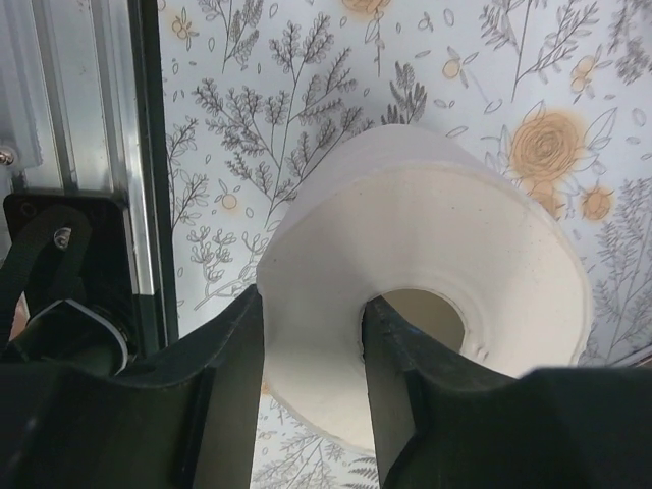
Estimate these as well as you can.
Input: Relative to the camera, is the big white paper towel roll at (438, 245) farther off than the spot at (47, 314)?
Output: no
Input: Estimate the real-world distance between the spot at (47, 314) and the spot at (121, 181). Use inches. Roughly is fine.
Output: 4
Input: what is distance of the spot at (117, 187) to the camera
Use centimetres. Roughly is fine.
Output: 24
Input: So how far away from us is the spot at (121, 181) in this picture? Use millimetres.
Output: 238
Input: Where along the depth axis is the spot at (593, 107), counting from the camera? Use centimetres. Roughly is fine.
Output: 23
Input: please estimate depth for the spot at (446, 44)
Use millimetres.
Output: 217
